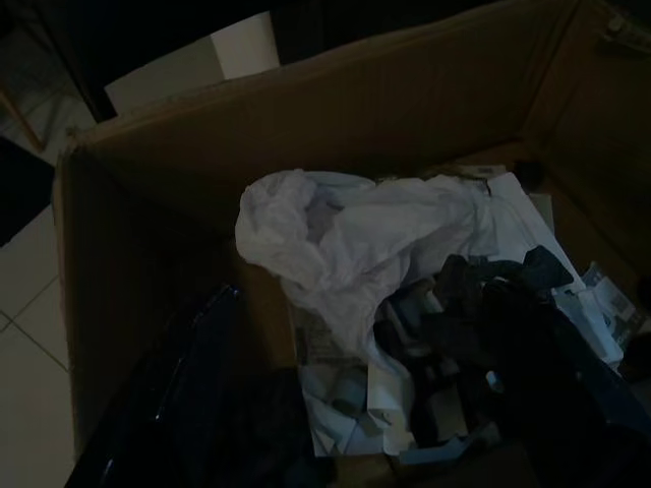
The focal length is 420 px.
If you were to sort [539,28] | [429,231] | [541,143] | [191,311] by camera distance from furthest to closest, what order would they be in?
[541,143] → [539,28] → [429,231] → [191,311]

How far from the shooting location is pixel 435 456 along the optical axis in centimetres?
30.0

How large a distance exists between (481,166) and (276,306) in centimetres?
25.6

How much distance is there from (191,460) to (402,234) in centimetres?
23.9

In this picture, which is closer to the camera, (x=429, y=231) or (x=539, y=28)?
(x=429, y=231)

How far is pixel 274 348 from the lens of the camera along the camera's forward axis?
1.230 ft

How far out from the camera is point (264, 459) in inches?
11.49

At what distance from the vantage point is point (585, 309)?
326 millimetres

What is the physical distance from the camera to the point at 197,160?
1.118ft

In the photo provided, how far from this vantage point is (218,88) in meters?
0.311

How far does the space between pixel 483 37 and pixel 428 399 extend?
30.1 centimetres

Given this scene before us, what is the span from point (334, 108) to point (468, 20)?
0.128 m

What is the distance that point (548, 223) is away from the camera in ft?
1.275

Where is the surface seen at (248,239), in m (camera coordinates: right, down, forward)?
(-0.057, -0.002, 0.298)

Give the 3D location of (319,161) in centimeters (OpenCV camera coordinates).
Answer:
(-0.9, -7.5, 39.0)

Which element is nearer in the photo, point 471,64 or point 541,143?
point 471,64

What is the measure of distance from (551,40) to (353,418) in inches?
14.91

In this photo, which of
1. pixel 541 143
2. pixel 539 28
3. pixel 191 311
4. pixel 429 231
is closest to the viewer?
pixel 191 311

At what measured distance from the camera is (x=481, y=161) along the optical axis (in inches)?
18.31

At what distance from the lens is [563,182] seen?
0.453m

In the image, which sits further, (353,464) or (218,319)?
(353,464)

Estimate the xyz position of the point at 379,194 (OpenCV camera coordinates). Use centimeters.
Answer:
(4.0, -3.8, 33.4)

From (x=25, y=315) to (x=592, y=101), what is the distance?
105.0cm
